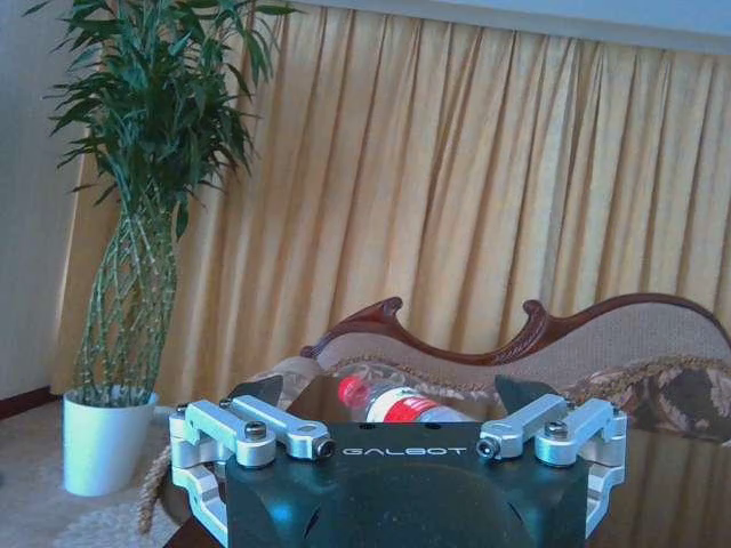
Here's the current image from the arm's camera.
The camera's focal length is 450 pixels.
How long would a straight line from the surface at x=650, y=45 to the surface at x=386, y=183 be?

I'd say 152.4 cm.

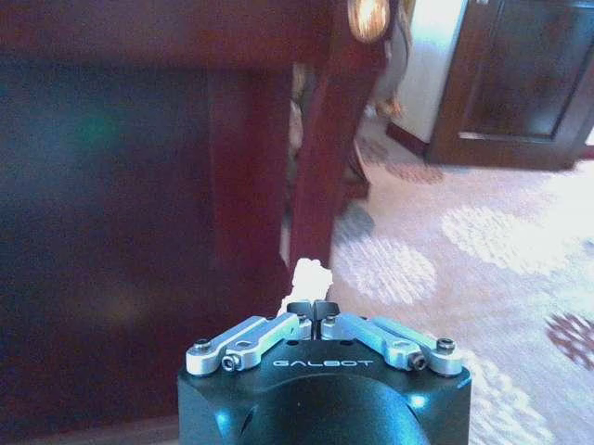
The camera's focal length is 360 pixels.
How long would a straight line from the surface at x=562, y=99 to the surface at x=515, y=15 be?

I'd say 51.9 cm.

